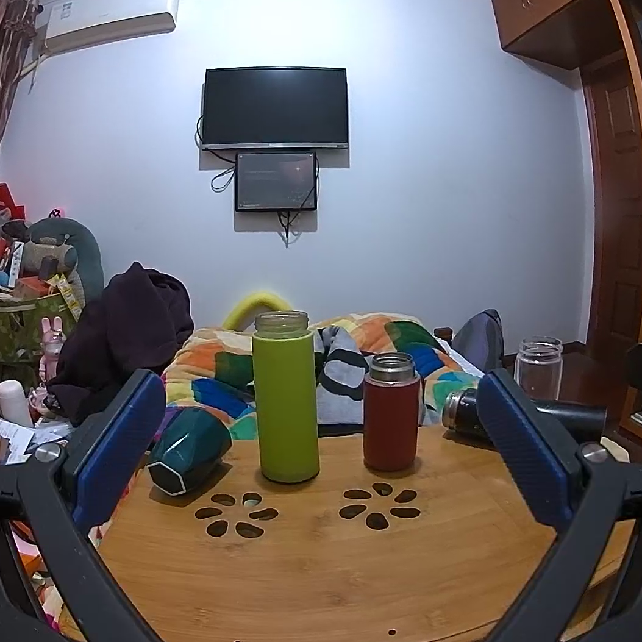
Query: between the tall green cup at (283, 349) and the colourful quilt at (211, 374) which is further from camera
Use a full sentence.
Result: Between the tall green cup at (283, 349) and the colourful quilt at (211, 374), the more distant from the lens is the colourful quilt.
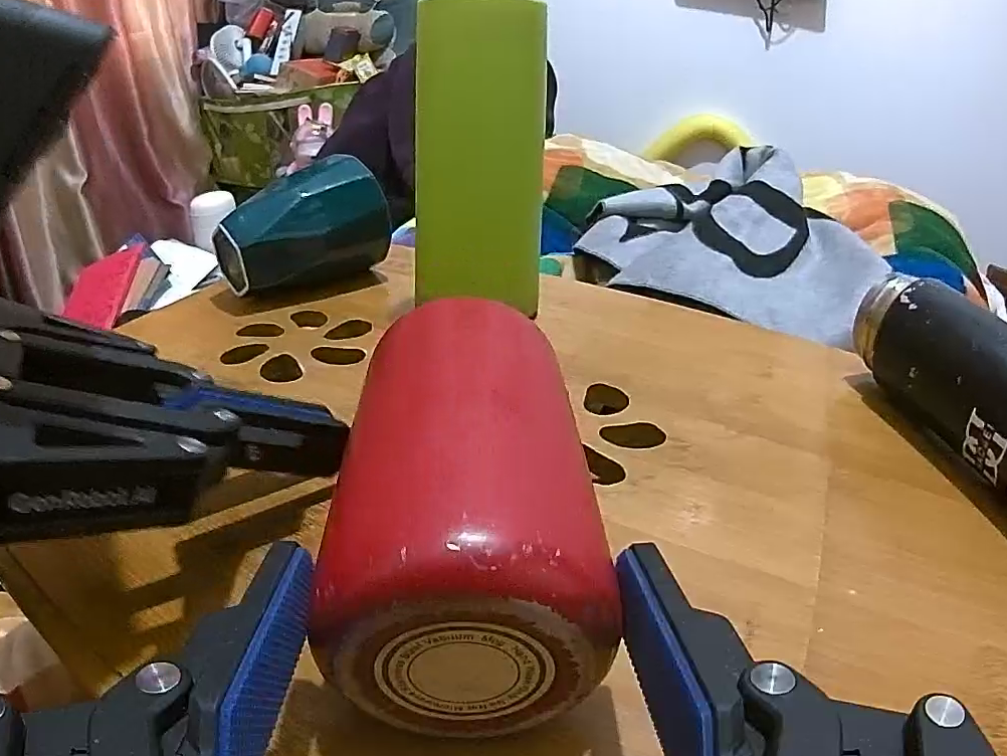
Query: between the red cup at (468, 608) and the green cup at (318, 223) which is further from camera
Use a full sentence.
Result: Between the red cup at (468, 608) and the green cup at (318, 223), the more distant from the lens is the green cup.
